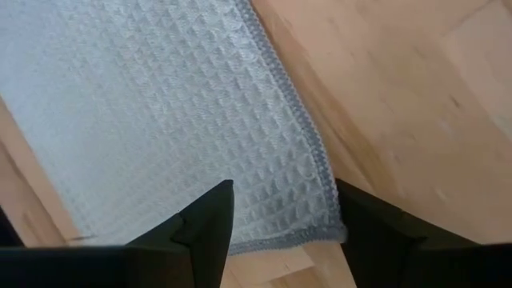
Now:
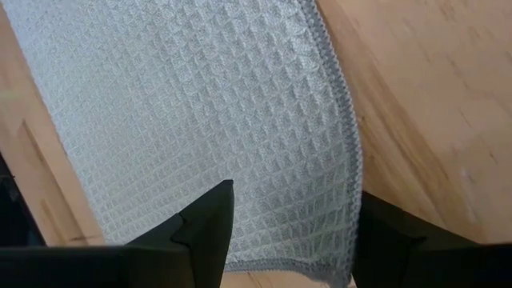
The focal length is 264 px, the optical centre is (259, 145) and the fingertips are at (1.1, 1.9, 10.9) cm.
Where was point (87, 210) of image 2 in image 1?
[67, 218]
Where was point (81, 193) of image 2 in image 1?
[60, 204]
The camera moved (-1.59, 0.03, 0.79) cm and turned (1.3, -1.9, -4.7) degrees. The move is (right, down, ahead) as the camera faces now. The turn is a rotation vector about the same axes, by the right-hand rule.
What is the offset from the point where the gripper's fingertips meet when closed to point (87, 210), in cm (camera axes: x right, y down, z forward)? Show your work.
Match in image 1: (67, 218)
Lens distortion: small
Without the rotation = (67, 218) rotated by (-1.3, 1.9, 4.7) degrees = (74, 207)
Disparity in x = 74 - 87 = -13 px
Pixels from centre = 74 - 259 = -185 px
Depth = (focal length × move right - pixels from centre × move ahead) / disparity = (264 × (-1.59) - (-185) × 0.79) / (-13) = (-419.76 - (-146.15)) / (-13) = -273.61 / (-13) = 21.0 cm
Right of the camera ≈ -13.9 cm
Down from the camera ≈ 5.2 cm
From the fingertips = (right, down, depth) - fingertips = (-13.9, 5.2, 21.0) - (1.1, 1.9, 10.9) = (-15.0, 3.3, 10.1) cm
Between the fingers? no
